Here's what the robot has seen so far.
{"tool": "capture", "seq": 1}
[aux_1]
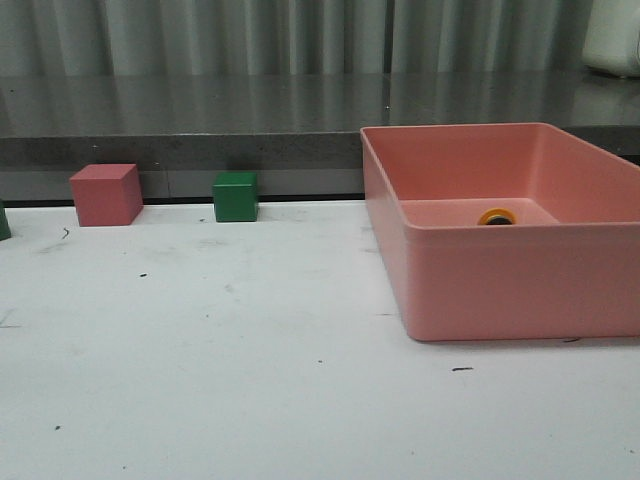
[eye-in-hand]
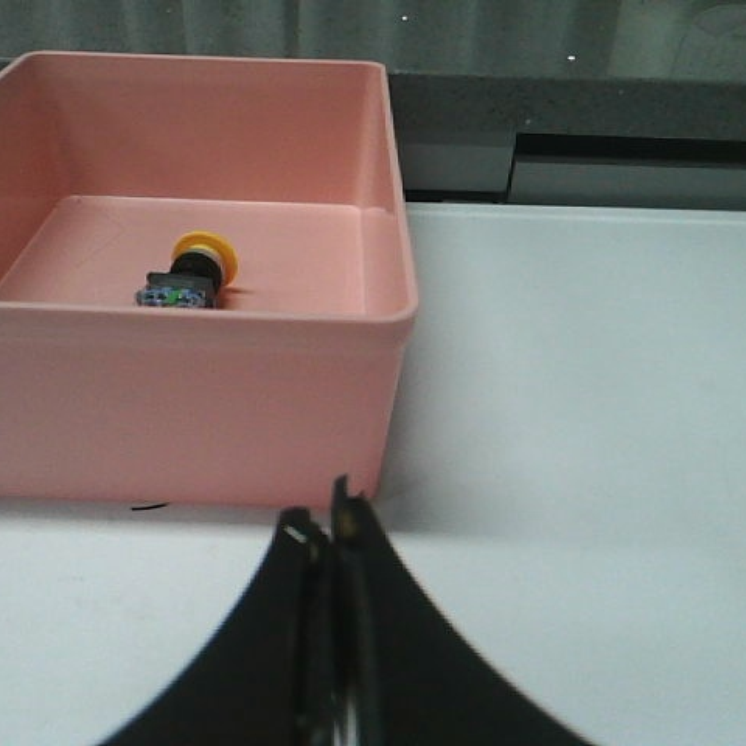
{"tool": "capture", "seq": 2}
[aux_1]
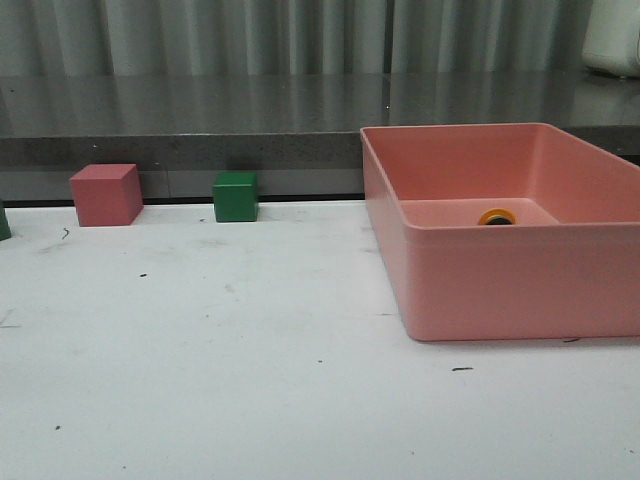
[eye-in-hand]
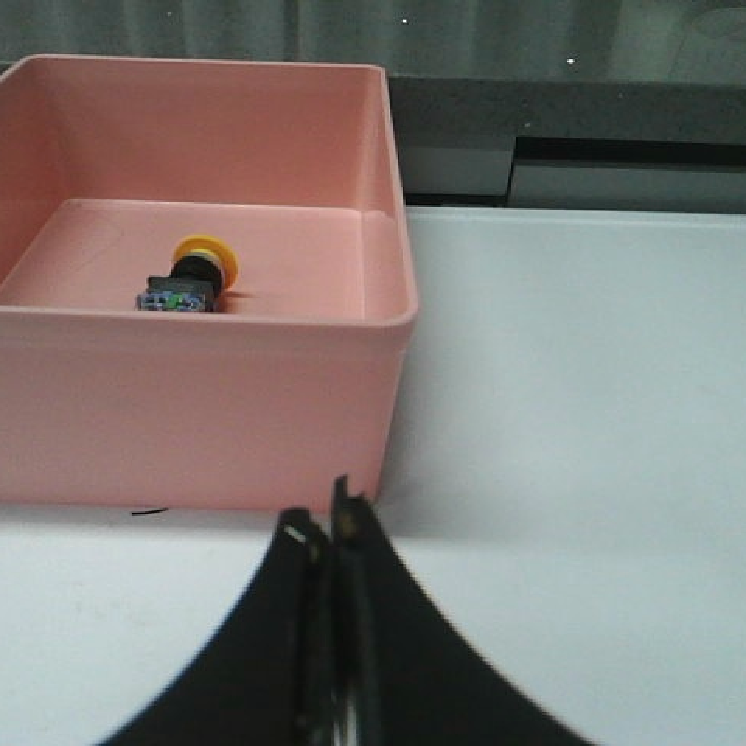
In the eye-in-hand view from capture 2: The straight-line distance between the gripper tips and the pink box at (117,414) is 18.2 cm.
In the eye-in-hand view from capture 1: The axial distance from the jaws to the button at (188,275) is 29.4 cm.
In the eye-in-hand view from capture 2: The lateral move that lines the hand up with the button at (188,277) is 7.3 cm to the left.
